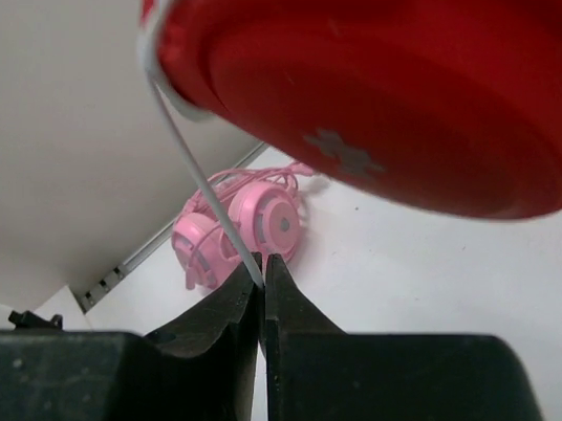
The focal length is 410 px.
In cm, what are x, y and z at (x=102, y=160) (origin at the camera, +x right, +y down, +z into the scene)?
(-28.9, -8.1, 66.3)

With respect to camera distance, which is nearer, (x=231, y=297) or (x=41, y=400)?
(x=41, y=400)

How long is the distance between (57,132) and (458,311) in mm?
592

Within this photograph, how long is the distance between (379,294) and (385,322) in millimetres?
33

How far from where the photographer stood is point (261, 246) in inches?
18.06

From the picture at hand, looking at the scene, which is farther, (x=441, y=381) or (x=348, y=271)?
(x=348, y=271)

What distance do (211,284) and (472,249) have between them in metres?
0.285

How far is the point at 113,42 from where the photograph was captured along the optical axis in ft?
2.068

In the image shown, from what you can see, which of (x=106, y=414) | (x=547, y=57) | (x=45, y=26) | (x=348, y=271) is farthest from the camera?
(x=45, y=26)

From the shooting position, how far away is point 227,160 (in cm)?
80.1

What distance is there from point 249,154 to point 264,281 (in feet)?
2.292

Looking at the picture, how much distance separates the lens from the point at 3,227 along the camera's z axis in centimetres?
60.5

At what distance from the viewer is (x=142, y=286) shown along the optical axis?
1.970ft

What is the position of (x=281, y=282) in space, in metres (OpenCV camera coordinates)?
(0.000, 0.020, 0.113)

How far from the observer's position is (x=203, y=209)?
21.24 inches

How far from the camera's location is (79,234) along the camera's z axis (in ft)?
2.203

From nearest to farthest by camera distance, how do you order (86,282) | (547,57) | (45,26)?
1. (547,57)
2. (45,26)
3. (86,282)

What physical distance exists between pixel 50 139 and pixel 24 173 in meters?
0.062

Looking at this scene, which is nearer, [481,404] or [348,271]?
[481,404]

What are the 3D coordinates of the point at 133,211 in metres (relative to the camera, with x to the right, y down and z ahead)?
(-0.256, 0.001, 0.715)

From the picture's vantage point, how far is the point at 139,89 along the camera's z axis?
2.204 ft

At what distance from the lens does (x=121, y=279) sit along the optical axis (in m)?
0.670

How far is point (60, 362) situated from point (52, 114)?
0.676m
